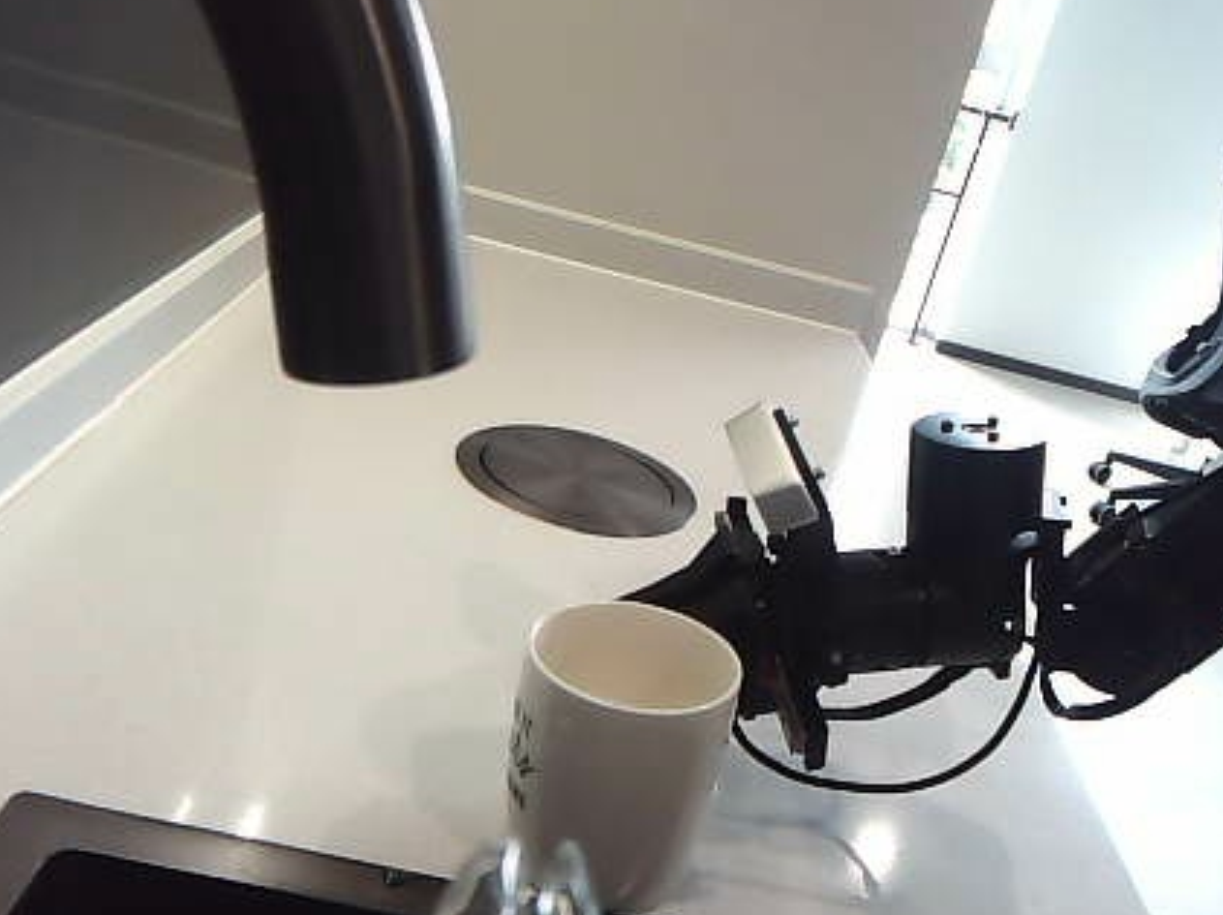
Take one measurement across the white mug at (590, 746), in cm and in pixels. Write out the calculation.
Actual size ≈ 8.0 cm
Opposite edges: (513, 727), (713, 777)
Size in pixels = √((713 - 513)² + (777 - 727)²) = 206 px
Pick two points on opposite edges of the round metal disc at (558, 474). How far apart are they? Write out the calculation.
Actual size ≈ 16.4 cm
Opposite edges: (461, 447), (692, 513)
Size in pixels = √((692 - 461)² + (513 - 447)²) = 240 px
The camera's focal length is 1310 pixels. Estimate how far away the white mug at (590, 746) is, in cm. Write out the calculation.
Depth = focal length × actual size / size in pixels = 1310 × 8.0 / 206 = 50.9 cm
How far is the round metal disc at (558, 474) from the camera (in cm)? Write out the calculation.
Depth = focal length × actual size / size in pixels = 1310 × 16.4 / 240 = 89.5 cm
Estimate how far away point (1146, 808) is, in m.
2.19
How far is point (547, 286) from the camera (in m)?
1.32
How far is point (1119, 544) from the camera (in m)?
0.59
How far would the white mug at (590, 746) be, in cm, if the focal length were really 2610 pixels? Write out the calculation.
Depth = focal length × actual size / size in pixels = 2610 × 8.0 / 206 = 101.4 cm
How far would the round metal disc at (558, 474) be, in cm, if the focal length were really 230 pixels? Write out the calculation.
Depth = focal length × actual size / size in pixels = 230 × 16.4 / 240 = 15.7 cm
